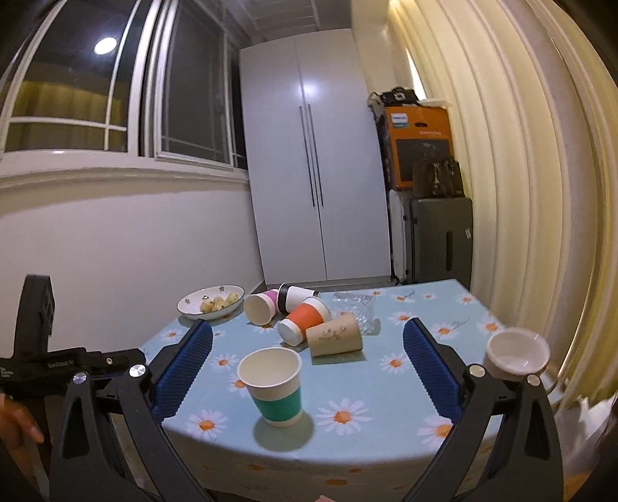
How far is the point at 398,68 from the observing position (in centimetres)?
142.3

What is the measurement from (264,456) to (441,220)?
4.166 ft

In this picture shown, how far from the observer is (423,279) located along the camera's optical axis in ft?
4.021

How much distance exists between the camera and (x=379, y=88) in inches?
59.96

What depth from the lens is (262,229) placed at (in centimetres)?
182.4

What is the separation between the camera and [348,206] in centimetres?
167.9

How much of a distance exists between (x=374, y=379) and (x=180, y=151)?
50.75 inches

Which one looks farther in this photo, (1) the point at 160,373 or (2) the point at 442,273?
(2) the point at 442,273

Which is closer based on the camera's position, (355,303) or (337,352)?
(337,352)

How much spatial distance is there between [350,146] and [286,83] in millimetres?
746

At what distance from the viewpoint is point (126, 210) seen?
67.6 centimetres

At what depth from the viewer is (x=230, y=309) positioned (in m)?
0.581

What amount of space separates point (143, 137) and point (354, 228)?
4.789ft

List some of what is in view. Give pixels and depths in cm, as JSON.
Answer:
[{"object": "black-banded cup", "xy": [296, 295], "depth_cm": 54.2}, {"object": "white bowl", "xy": [193, 307], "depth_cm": 64.8}, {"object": "brown printed cup", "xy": [334, 340], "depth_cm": 36.9}, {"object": "teal-banded paper cup", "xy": [276, 386], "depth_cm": 21.9}, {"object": "orange-banded cup", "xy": [303, 323], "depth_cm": 42.9}, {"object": "pink-banded cup", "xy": [261, 309], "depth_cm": 52.2}]

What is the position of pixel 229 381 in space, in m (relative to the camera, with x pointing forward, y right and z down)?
(0.342, -0.127, 0.209)

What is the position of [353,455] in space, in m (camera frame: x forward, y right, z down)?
(0.190, 0.053, 0.220)

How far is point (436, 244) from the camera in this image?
1152 mm

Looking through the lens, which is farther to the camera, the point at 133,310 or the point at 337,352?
the point at 133,310
